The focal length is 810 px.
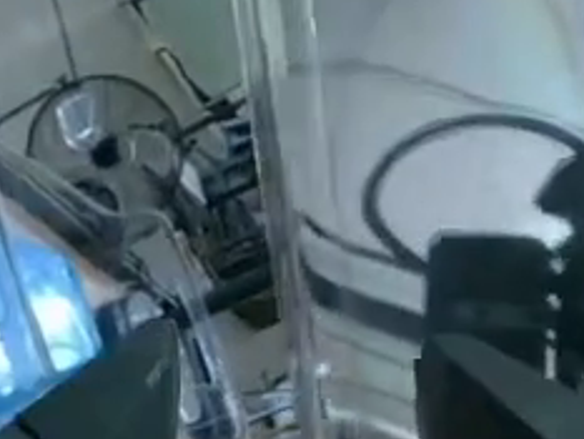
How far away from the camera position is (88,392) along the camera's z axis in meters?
0.08

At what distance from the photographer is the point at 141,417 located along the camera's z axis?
0.253ft

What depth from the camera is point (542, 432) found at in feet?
0.25

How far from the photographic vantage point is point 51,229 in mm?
661

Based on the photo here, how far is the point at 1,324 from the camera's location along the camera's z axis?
0.43 meters

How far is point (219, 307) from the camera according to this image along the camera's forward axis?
72.5cm

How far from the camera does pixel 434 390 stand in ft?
0.32

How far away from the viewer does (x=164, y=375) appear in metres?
0.09

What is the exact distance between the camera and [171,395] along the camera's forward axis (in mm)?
90
